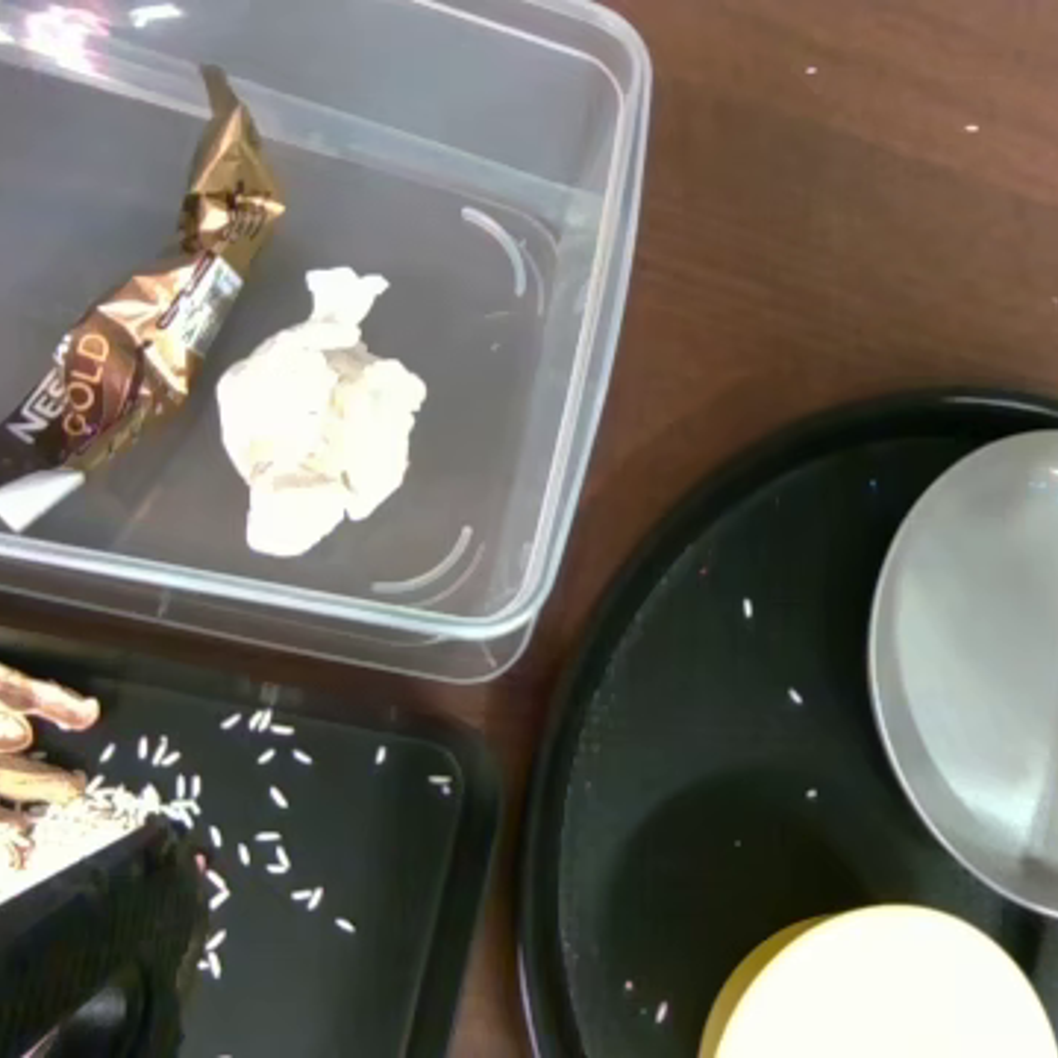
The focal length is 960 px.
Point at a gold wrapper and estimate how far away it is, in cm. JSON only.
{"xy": [133, 348], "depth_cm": 29.4}
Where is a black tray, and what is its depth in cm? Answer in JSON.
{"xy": [721, 818], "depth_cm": 33.9}
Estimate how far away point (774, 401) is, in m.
0.383
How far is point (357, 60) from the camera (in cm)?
31.5
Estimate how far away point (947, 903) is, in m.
0.354
